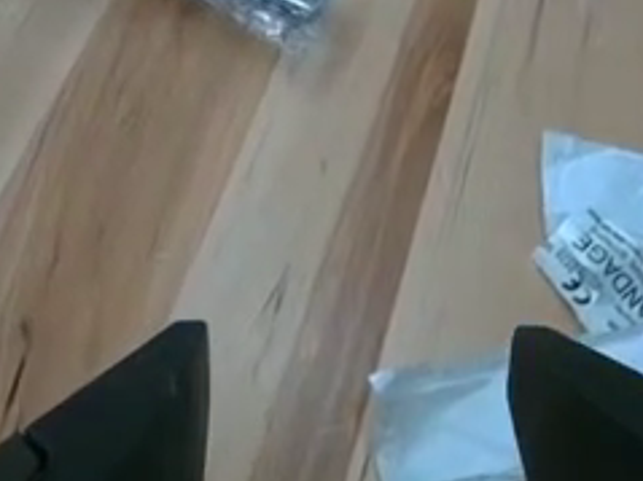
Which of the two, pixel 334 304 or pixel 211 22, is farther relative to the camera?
pixel 211 22

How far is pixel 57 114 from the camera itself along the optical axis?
0.195 metres

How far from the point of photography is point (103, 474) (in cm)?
6.7

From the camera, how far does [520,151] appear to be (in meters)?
0.217

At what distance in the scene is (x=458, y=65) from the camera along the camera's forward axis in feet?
0.739

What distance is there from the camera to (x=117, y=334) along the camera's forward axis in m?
0.175

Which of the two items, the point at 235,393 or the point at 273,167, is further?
the point at 273,167

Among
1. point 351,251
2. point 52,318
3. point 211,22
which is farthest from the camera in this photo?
point 211,22

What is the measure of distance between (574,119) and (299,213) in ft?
0.259

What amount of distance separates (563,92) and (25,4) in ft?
0.450

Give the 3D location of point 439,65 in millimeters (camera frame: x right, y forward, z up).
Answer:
(30, 224, 45)

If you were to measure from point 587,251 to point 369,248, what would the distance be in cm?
5.1

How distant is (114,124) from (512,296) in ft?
0.322

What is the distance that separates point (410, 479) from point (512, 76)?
10.9cm

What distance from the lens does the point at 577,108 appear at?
227 mm

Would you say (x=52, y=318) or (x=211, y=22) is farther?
(x=211, y=22)

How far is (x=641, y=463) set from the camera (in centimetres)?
7.6

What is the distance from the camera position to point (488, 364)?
18.7 cm

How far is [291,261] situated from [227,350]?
0.025m

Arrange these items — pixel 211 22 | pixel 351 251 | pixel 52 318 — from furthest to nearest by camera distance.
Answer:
pixel 211 22 → pixel 351 251 → pixel 52 318

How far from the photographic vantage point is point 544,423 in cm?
9.6

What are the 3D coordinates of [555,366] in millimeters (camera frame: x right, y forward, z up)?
(25, 93, -13)

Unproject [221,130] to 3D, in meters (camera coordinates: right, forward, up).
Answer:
(-0.023, 0.202, 0.026)
